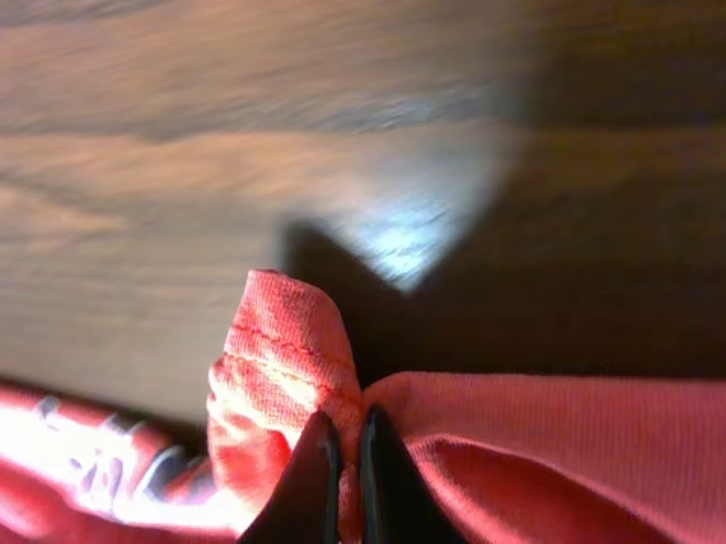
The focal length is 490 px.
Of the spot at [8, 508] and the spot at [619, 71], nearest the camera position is the spot at [619, 71].
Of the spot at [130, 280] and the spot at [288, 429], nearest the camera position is the spot at [288, 429].
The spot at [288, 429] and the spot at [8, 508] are 18 cm apart.
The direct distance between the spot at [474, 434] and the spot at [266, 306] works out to 5 cm.
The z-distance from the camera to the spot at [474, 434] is 9 cm.
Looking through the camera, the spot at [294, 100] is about 9 cm away.
